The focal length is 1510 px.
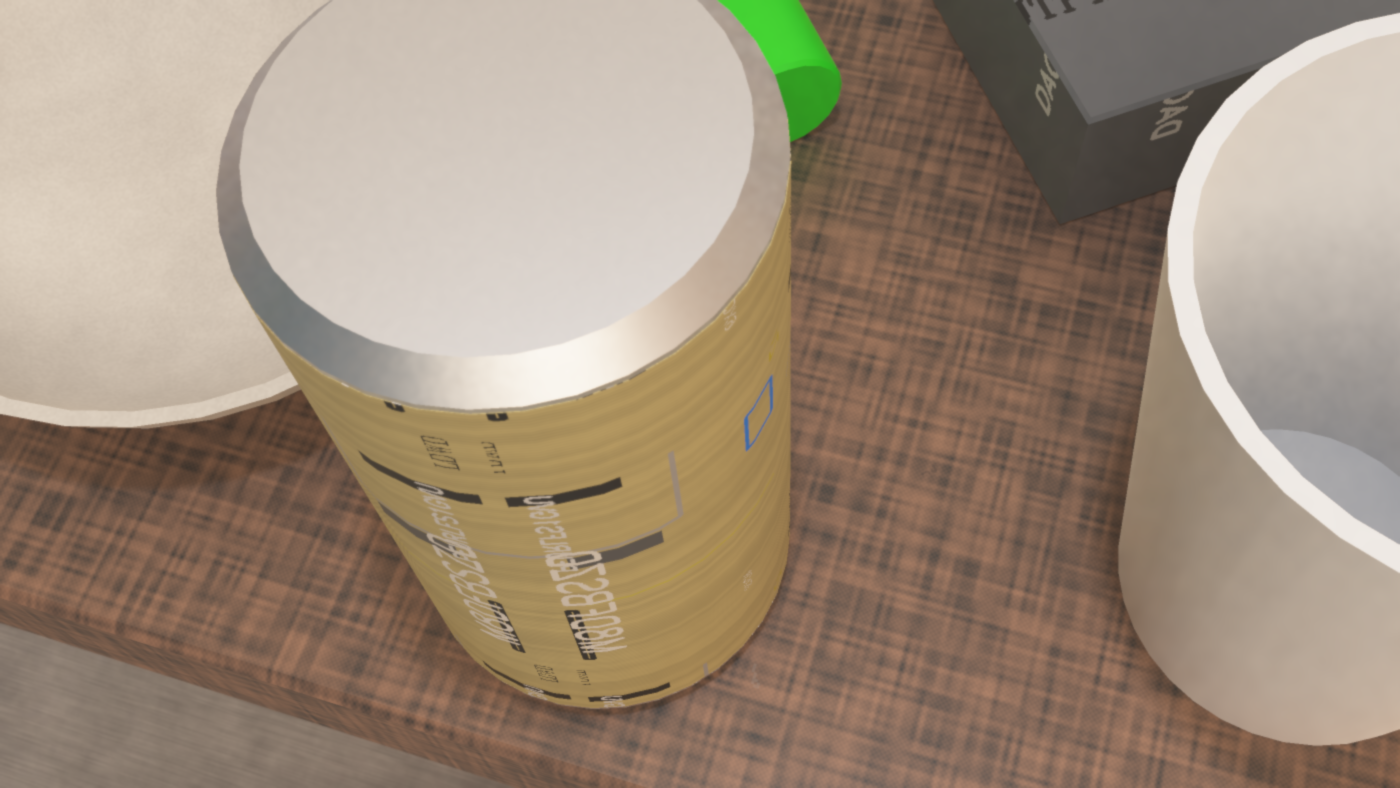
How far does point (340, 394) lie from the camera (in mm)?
165

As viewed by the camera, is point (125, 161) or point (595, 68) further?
point (125, 161)

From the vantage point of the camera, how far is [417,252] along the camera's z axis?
16.2 cm

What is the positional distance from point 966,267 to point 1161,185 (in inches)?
1.71

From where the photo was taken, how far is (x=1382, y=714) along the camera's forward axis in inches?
8.68

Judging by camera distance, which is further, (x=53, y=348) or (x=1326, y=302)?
(x=53, y=348)

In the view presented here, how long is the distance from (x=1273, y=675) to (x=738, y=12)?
0.161 metres

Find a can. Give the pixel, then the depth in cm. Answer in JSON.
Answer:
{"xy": [539, 315], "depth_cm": 15.8}

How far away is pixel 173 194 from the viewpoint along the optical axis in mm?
314

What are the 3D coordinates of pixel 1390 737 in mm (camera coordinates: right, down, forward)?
(116, 58, 254)

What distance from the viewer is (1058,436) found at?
11.11 inches

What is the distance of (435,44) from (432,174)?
0.019m

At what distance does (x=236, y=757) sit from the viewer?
1.096 meters

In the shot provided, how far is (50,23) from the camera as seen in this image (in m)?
0.323

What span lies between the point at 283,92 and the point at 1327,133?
0.464ft

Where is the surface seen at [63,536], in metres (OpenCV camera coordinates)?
(-0.120, 0.027, 0.283)

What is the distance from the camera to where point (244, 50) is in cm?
33.1

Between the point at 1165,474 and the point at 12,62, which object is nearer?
the point at 1165,474
